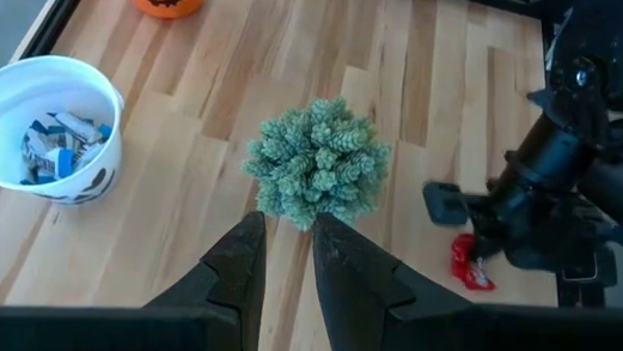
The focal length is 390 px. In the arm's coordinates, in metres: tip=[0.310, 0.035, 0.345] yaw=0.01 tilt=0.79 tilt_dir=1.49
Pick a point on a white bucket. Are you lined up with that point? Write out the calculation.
White bucket: at (40, 126)
Going straight down, the gripper lands at: (240, 317)
Error right in the picture ≈ -0.240 m
Error up in the picture ≈ 0.204 m
Picture right, in the arm's axes = (cos(yaw), sin(yaw)) = (cos(0.01), sin(0.01)) = (1.000, 0.010)
Picture up, in the arm's axes = (-sin(yaw), cos(yaw)) = (-0.010, 1.000)
Move = error right × picture right + error up × picture up = -0.240 × (1.000, 0.010) + 0.204 × (-0.010, 1.000) = (-0.242, 0.202) m
Goal = tip + move = (0.310, 0.035) + (-0.242, 0.202) = (0.068, 0.237) m
Distance to move = √((-0.242)² + 0.202²) = 0.315 m
Lined up (within 0.02 m)? 0.315 ≥ 0.02, so no
